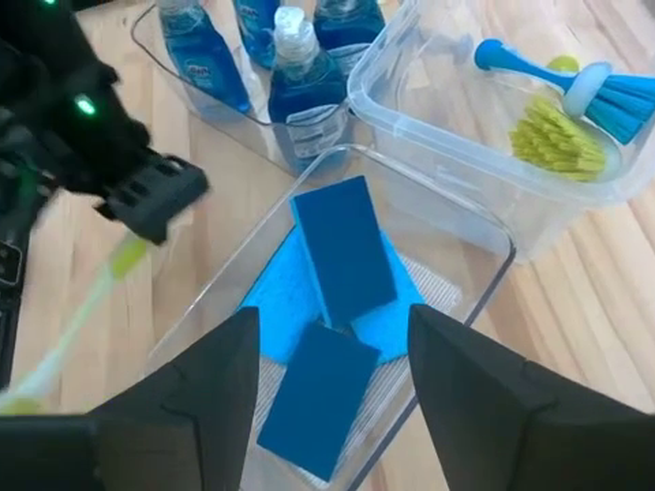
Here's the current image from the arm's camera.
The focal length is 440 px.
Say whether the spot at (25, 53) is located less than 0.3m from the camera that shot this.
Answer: yes
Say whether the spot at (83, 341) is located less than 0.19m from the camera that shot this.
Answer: no
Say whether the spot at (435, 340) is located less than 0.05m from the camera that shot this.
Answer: no
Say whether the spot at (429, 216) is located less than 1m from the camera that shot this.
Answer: yes
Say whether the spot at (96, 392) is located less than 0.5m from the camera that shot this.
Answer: yes
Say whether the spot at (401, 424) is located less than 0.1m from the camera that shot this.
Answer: no
